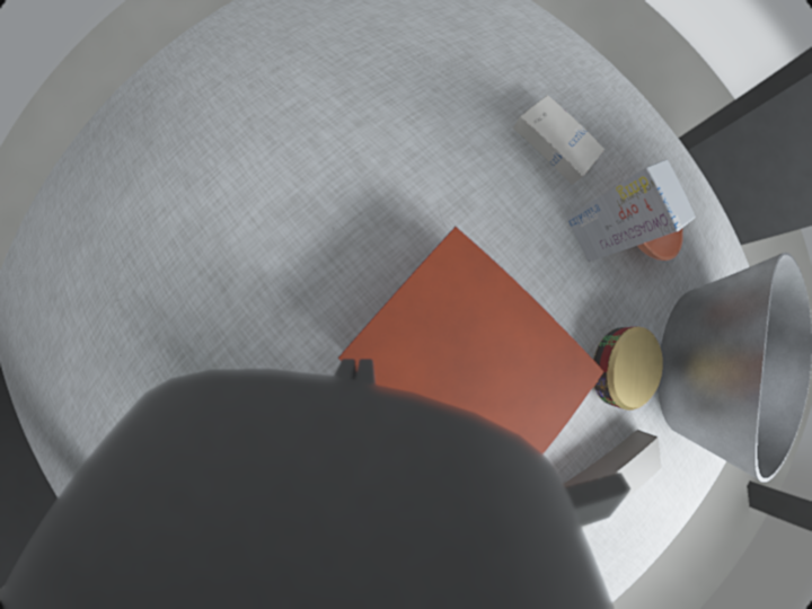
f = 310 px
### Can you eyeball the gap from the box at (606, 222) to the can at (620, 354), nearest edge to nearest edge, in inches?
3 in

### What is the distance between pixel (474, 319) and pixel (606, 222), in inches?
6 in

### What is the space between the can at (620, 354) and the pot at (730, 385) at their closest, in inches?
1 in

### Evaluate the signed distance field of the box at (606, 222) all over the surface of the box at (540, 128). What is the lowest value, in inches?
1 in

